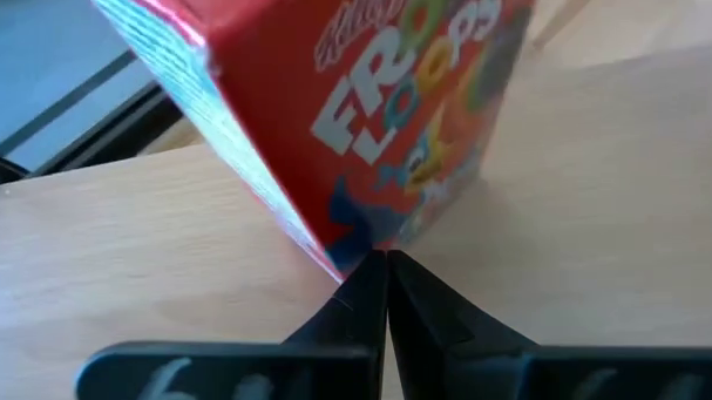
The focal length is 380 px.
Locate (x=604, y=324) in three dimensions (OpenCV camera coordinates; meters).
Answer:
(0.085, 0.042, 0.128)

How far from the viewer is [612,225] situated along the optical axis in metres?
0.141

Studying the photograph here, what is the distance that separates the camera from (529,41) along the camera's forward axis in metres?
0.238

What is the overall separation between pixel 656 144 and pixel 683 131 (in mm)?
13

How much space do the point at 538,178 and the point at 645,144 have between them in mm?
46

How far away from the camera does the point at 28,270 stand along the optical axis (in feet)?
0.530

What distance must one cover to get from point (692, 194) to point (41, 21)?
7.524 ft

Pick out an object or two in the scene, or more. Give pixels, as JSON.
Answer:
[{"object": "red box", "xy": [331, 106]}]

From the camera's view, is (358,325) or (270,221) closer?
(358,325)

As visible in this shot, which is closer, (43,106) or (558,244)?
(558,244)

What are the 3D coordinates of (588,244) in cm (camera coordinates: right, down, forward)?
(8.6, 1.6, 13.9)

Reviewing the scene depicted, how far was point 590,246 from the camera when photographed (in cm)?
13.9

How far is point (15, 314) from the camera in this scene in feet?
0.506

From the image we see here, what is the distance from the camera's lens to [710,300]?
0.127 metres

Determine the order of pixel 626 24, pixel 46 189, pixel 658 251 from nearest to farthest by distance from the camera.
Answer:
pixel 658 251
pixel 46 189
pixel 626 24

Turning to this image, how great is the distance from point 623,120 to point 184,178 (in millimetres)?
191

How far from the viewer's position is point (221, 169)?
0.170m

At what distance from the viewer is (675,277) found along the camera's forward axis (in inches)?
5.17
